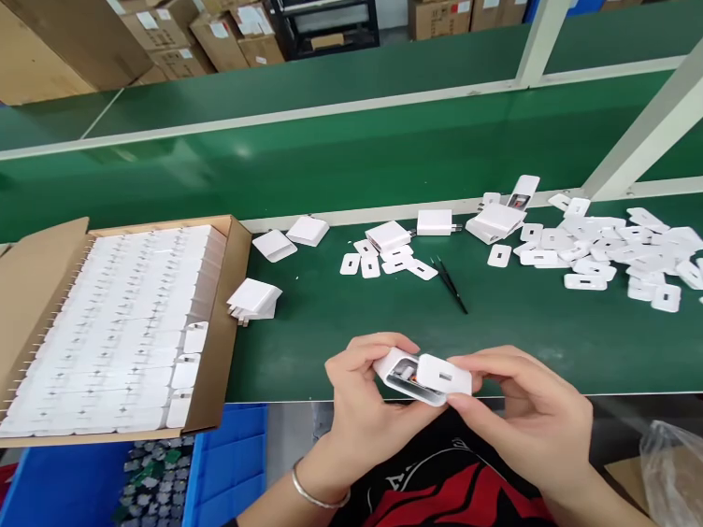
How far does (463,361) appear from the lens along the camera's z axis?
7.58 inches

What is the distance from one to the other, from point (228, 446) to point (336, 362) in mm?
923

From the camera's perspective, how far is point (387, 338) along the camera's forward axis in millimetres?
227

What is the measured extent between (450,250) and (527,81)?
1.882ft

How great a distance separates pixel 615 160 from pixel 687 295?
0.247 metres

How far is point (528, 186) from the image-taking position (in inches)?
16.97

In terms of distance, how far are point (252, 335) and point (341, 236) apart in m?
0.244

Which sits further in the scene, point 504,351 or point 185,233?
point 185,233

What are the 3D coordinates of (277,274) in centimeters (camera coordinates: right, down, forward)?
(-11.6, 2.6, 48.3)

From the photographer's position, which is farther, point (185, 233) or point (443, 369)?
point (185, 233)

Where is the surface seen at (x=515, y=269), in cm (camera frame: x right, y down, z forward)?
(23.2, 1.1, 40.3)

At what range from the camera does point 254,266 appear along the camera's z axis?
50.4 centimetres

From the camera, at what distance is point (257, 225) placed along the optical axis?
0.561 meters

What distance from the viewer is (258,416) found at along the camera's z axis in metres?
0.987

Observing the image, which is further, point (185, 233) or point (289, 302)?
point (185, 233)

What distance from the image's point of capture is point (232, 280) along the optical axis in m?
0.444

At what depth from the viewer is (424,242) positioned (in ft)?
1.503

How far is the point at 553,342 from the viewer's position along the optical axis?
33.5cm

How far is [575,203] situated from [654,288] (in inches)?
7.61

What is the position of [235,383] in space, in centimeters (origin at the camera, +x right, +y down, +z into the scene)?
(-15.2, 20.9, 38.5)

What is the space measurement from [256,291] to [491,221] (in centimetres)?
34.0
